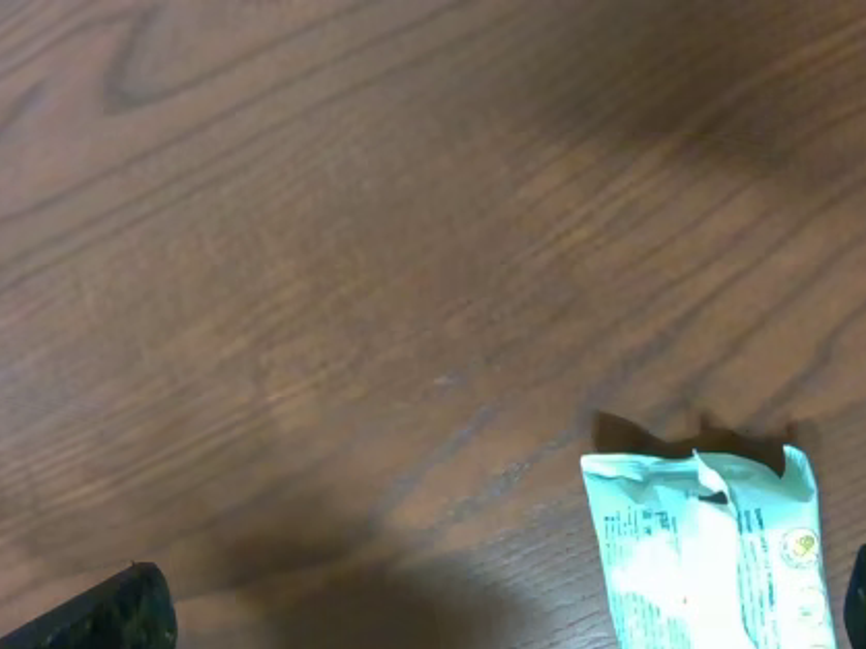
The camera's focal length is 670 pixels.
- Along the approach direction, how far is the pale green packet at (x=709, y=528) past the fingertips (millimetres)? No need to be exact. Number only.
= 107
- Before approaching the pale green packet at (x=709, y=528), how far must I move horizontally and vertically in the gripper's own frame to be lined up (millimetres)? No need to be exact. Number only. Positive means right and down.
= (70, 67)
